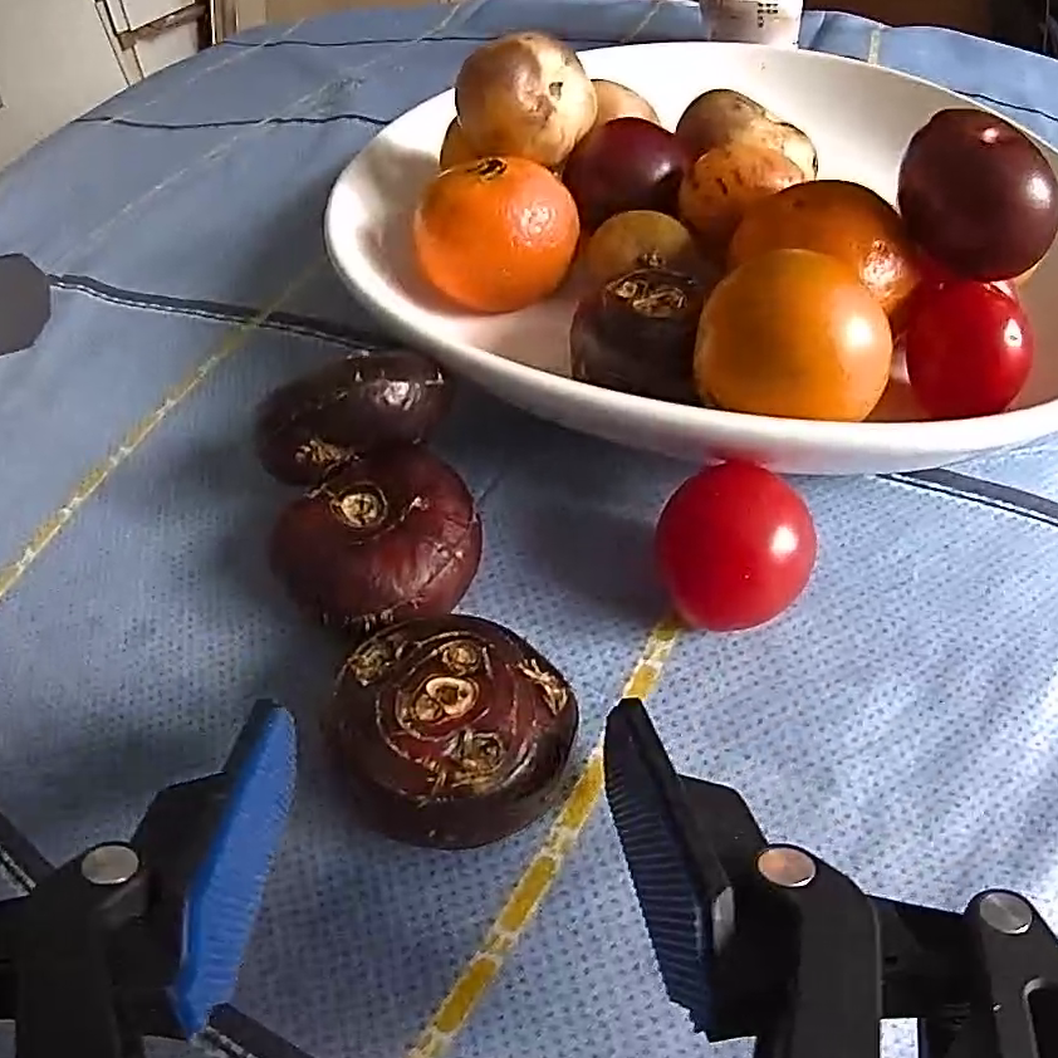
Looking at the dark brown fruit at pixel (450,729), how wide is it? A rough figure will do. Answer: approx. 4 cm
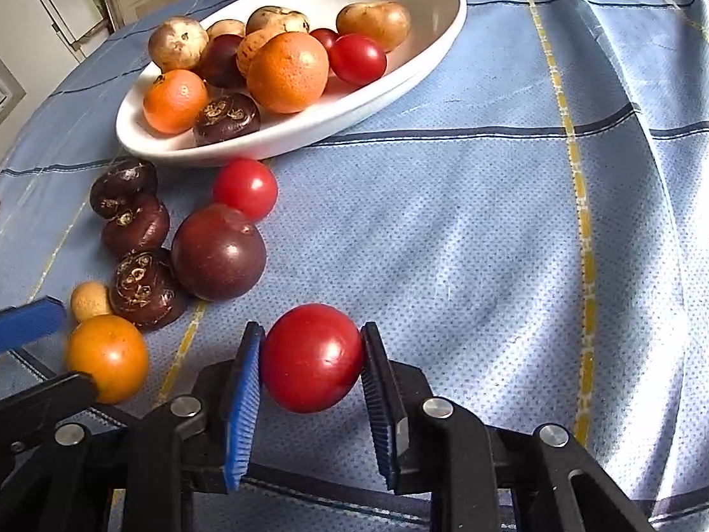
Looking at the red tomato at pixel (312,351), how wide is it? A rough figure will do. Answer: approx. 3 cm
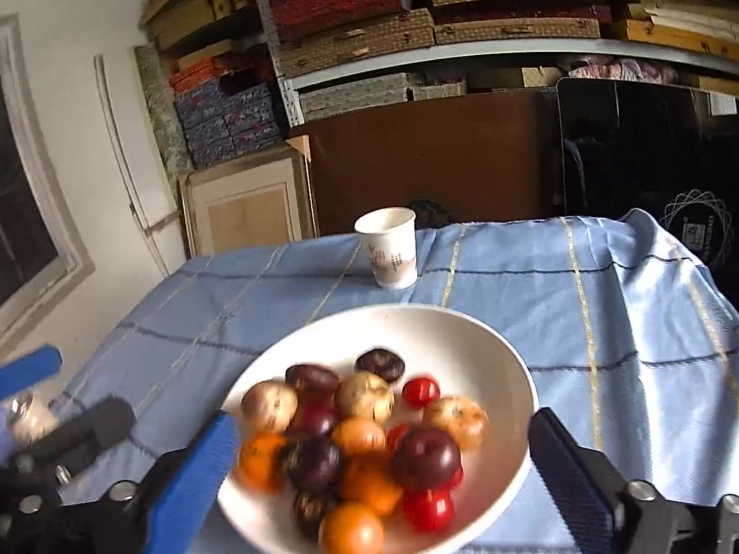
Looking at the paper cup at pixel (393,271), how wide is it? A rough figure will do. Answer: approx. 6 cm
